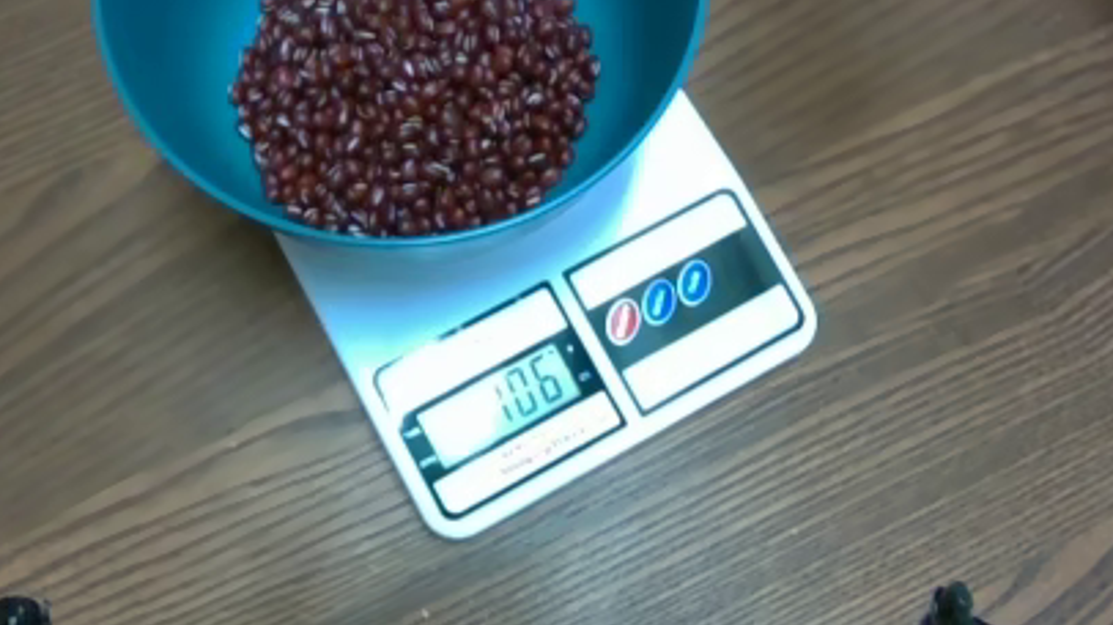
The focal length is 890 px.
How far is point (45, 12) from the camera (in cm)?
35.0
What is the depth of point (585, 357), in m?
0.301
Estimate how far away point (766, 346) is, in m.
0.306
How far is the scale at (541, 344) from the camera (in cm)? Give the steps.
Actual size: about 15.2 cm
Opposite edges: (361, 394), (751, 193)
Size in the image = sqrt((751 - 361)^2 + (394 - 193)^2) = 439 px
Depth = focal length * actual size / size in the image = 890 * 15.2 / 439 = 30.8 cm
